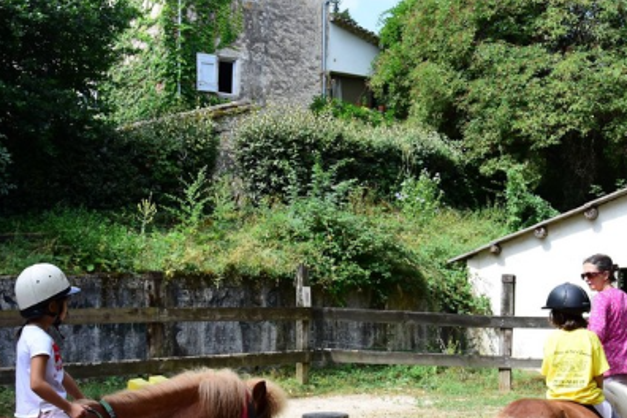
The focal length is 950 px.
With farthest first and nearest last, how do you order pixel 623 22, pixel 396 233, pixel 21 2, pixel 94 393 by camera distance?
pixel 623 22 > pixel 396 233 > pixel 21 2 > pixel 94 393

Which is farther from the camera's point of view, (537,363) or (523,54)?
(523,54)

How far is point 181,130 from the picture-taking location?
877 inches

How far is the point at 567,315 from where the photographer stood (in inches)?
227

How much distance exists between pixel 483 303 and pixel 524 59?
10.4m

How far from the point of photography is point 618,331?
6709 mm

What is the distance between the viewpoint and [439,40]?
1134 inches

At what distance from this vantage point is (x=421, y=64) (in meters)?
29.4

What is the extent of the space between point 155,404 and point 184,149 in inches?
697

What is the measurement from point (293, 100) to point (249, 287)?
1564 cm

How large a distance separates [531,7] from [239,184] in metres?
10.8

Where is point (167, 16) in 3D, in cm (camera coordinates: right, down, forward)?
(-394, -525, 2741)

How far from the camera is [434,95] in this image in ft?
93.1

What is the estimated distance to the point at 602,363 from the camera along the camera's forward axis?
5676 mm

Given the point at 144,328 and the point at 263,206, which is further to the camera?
the point at 263,206

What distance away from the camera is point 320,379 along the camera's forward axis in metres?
14.2

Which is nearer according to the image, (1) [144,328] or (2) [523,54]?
(1) [144,328]

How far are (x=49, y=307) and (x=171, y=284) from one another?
1002 centimetres

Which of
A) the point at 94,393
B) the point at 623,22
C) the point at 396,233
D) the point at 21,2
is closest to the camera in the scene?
the point at 94,393

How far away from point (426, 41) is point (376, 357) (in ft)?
56.2

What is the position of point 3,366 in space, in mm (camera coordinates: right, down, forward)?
(-4040, 2098, 13100)

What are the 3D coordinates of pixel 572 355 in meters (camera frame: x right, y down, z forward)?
(1.59, 0.90, 5.70)

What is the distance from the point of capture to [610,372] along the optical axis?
674cm
